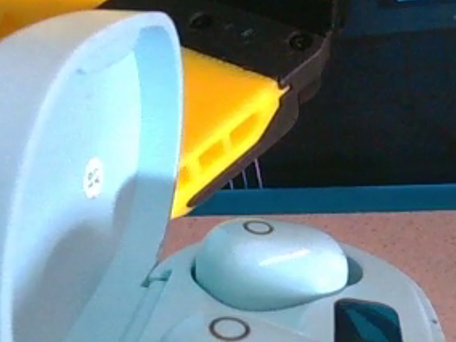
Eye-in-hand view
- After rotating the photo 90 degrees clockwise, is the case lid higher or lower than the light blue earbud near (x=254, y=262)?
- higher
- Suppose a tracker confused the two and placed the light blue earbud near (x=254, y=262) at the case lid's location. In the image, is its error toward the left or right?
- left
